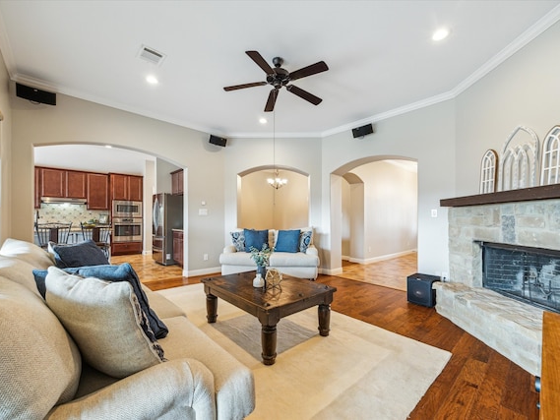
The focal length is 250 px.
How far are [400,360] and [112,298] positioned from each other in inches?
86.3

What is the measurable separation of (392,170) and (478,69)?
14.9 feet

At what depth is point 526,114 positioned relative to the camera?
2.49 m

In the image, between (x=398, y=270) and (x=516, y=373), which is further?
(x=398, y=270)

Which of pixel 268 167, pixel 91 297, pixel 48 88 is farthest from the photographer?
pixel 268 167

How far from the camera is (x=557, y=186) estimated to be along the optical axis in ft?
6.27

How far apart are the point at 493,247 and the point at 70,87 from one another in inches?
228

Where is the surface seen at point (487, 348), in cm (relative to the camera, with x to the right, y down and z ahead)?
(191, 128, 229)

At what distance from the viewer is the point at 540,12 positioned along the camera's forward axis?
2144 millimetres

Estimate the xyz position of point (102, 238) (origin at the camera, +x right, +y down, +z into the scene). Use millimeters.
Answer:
(-5195, 842, 7548)

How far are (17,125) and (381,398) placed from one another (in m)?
4.98

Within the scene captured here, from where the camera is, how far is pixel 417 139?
3.91 m

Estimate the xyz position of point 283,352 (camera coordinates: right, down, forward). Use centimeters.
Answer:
(4, 127, 225)

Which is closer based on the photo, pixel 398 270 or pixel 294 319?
pixel 294 319

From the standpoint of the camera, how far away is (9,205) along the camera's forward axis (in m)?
3.17

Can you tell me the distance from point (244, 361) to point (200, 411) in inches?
48.3

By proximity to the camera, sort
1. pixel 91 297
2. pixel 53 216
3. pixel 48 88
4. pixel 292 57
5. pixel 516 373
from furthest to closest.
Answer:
1. pixel 53 216
2. pixel 48 88
3. pixel 292 57
4. pixel 516 373
5. pixel 91 297

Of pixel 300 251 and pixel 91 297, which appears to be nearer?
pixel 91 297

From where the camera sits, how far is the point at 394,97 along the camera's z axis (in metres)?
3.71

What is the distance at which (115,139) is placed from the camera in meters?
4.05

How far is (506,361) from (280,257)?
306cm

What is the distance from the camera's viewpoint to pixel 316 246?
5310 mm

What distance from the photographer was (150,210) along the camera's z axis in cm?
802
